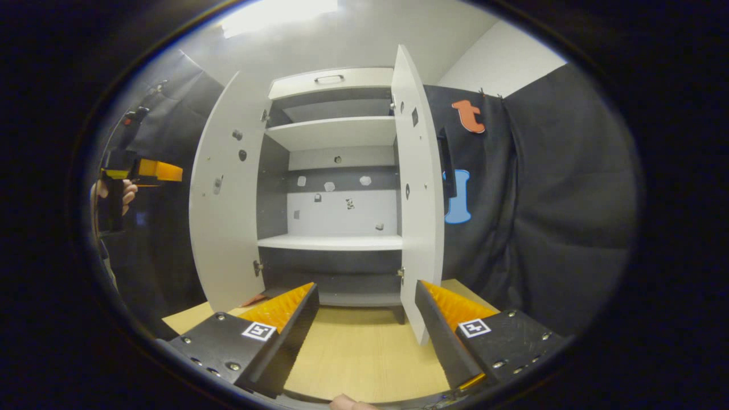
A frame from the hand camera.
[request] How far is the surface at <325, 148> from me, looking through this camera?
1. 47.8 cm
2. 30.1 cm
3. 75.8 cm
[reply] 3
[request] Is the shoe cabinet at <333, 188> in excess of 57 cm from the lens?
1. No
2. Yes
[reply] 2
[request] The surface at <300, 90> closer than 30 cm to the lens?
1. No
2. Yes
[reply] 1
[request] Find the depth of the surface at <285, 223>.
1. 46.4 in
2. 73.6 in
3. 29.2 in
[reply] 3
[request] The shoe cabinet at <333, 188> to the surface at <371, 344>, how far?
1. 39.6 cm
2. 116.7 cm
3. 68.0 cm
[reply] 3
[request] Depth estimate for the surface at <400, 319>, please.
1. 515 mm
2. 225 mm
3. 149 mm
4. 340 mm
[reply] 1
